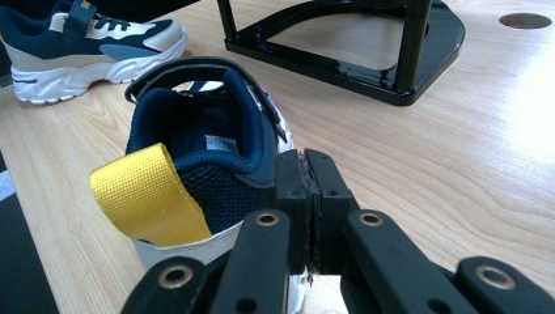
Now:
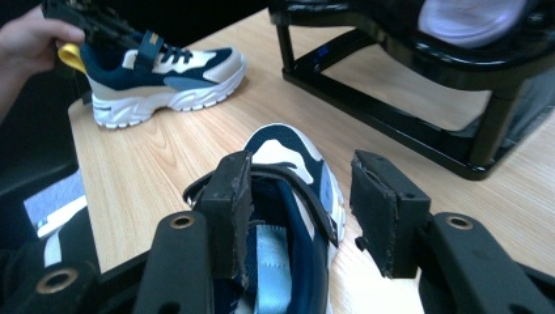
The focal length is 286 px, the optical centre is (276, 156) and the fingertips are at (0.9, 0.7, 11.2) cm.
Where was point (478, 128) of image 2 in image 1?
[401, 53]
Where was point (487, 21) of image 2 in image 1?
out of view
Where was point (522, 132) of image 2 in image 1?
[439, 64]
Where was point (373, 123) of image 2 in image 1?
[313, 74]
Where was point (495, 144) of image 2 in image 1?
[416, 69]
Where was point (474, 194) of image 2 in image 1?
[404, 115]
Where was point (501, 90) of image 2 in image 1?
[412, 7]
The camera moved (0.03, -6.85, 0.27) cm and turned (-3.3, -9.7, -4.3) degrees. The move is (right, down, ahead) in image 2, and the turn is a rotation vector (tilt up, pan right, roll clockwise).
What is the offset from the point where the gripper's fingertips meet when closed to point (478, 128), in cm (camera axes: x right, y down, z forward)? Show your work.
Same point in image 1: (401, 53)
Lens distortion: small
Corrected for the turn = (401, 53) rotated by (3.3, 9.7, 4.3) degrees = (477, 35)
Shift in y = 35 - 128 = -93 px
Pixels from centre = 35 - 156 = -121 px
Depth = (focal length * move down - pixels from centre * move ahead) / shift = (286 * (-6.85) - (-121) * 0.27) / (-93) = (-1959.1 - (-32.67)) / (-93) = -1926.43 / (-93) = 20.7 cm
Right of the camera = (x - centre x) * depth / focal length = (478 - 276) * 20.7 / 286 = 14.6 cm
Down from the camera = (y - centre y) * depth / focal length = (128 - 156) * 20.7 / 286 = -2.0 cm
From the fingertips = (right, down, depth) - fingertips = (14.6, -2.0, 20.7) - (0.9, 0.7, 11.2) = (13.7, -2.7, 9.5) cm
Between the fingers? no
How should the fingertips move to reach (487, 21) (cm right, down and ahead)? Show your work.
Same point in image 1: out of view, so can't triangulate
Depth by eye ~ 16.8 cm
Right of the camera = (x - centre x) * depth / focal length = (487 - 276) * 16.8 / 286 = 12.4 cm
Down from the camera = (y - centre y) * depth / focal length = (21 - 156) * 16.8 / 286 = -7.9 cm
From the fingertips = (right, down, depth) - fingertips = (12.4, -7.9, 16.8) - (0.9, 0.7, 11.2) = (11.5, -8.6, 5.6) cm
Between the fingers? no
